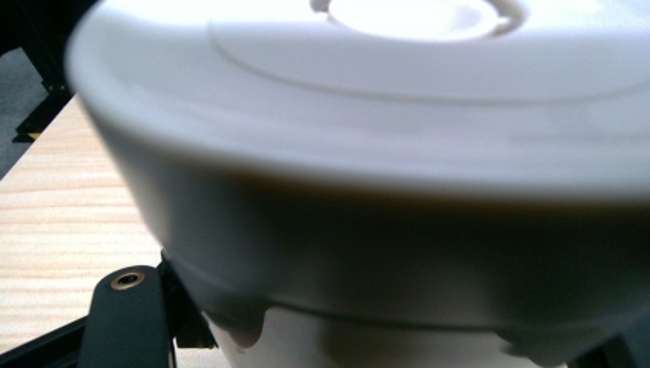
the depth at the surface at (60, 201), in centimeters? I'd say 15.6 cm.
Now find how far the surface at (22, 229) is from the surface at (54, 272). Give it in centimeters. Approximately 3.2 cm.
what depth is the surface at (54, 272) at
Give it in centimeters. It's roughly 13.1 cm from the lens.
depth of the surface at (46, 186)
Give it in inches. Roughly 6.4 in from the viewpoint.
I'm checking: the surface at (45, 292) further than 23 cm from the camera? No
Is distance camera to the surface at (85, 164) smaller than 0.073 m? No
